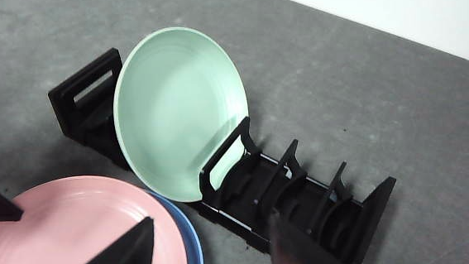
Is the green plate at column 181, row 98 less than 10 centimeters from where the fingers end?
No

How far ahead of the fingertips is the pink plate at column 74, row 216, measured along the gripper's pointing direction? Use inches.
About 10.1 inches

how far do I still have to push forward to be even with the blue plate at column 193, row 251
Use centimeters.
About 22.3 centimeters

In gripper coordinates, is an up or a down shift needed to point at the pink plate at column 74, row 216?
Down

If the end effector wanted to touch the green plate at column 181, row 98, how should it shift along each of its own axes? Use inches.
Left by 1.4 inches, down by 1.8 inches, forward by 13.1 inches

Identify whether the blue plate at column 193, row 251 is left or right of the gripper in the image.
Left

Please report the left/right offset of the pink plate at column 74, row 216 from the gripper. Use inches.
Left by 6.0 inches

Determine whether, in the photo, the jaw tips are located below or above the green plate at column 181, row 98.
Below

